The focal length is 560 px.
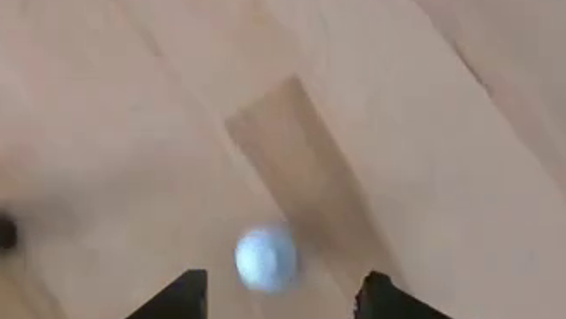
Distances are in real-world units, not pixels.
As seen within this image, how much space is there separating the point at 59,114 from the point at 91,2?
0.047 m

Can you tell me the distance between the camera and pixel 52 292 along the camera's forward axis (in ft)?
0.656

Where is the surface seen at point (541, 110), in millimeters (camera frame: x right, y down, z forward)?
(98, -18, 222)

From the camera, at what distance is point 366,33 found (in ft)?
0.737

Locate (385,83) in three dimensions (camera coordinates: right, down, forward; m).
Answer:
(0.039, -0.029, 0.221)

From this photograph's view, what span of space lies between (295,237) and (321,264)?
1.4 centimetres

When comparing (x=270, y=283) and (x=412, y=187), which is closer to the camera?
(x=270, y=283)

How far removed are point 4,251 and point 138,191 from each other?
5.5cm

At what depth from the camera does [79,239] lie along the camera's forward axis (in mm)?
204

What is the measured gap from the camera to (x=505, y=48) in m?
0.226

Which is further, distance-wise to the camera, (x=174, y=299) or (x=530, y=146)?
(x=530, y=146)

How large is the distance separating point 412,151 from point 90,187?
0.124 meters

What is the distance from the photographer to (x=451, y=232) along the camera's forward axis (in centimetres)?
21.2

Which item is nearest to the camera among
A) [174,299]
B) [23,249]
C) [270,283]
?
[174,299]

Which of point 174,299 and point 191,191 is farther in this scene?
point 191,191

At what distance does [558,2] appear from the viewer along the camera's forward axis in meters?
0.230

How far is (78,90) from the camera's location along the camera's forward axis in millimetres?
215

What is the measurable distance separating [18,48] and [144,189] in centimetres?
7.7

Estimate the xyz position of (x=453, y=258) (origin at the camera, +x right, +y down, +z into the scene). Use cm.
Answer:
(6.3, 3.7, 21.0)

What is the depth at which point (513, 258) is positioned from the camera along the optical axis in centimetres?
21.1

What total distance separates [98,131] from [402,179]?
11.8 centimetres

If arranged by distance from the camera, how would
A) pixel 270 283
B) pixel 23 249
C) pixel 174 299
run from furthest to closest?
pixel 23 249 → pixel 270 283 → pixel 174 299

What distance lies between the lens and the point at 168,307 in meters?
0.083
